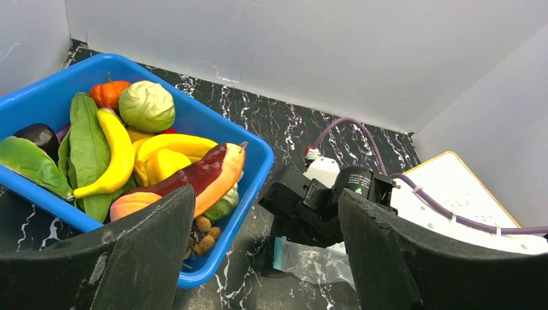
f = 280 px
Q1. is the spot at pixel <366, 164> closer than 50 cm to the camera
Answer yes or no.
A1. no

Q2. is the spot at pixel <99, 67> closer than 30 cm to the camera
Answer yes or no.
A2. no

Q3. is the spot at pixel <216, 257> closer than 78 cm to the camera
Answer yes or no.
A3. yes

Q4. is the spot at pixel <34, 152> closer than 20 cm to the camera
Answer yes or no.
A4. no

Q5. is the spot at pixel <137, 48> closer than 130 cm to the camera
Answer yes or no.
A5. yes

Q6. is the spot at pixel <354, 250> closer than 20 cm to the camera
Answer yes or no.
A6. yes

